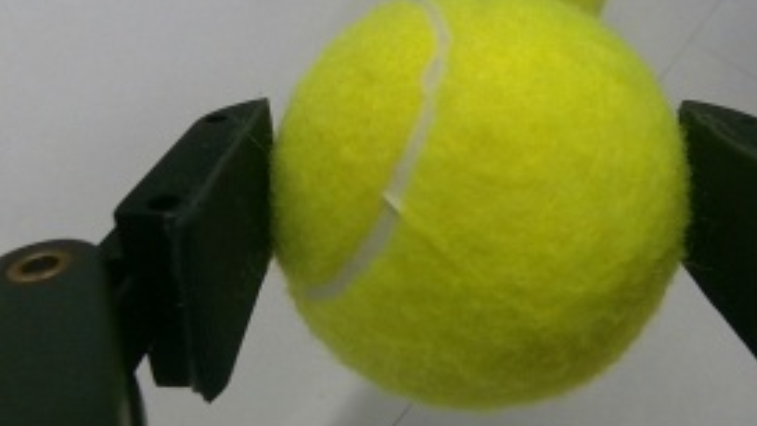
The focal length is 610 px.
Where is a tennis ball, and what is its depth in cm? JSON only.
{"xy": [480, 168], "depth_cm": 8.0}
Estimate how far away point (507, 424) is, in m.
0.175
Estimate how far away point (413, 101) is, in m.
0.084
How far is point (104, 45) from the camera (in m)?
0.231
